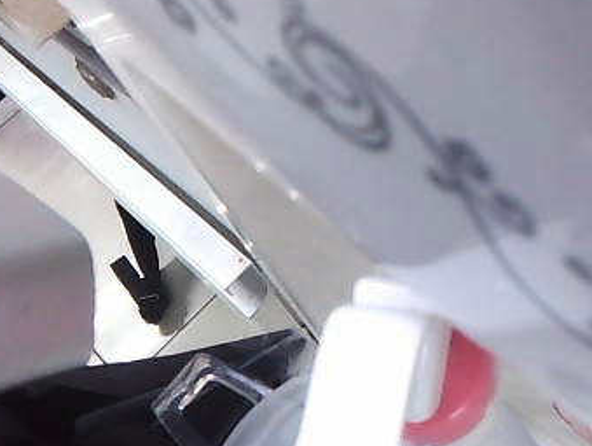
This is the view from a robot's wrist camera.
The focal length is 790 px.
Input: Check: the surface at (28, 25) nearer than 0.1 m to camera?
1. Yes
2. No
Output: 2
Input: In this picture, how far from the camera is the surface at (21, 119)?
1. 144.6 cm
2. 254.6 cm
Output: 1
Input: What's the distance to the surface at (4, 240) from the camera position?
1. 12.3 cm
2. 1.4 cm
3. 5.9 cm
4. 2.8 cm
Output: 1
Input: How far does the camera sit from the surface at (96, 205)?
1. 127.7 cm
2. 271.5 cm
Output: 1
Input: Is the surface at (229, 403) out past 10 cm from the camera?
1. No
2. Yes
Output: 2
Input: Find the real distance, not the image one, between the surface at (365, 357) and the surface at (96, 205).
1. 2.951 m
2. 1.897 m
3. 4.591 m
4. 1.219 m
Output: 4
